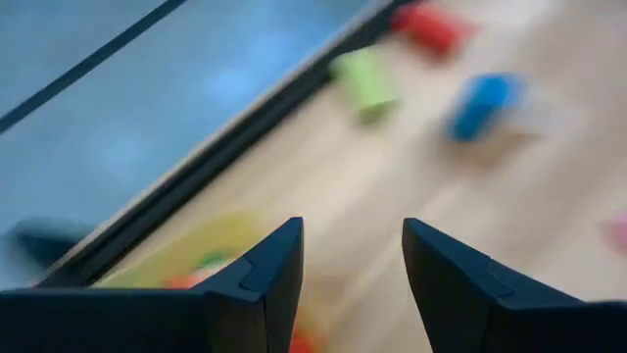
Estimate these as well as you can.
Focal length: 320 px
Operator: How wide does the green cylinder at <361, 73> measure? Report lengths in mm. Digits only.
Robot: 38
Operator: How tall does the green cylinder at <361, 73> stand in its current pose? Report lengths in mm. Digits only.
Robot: 26
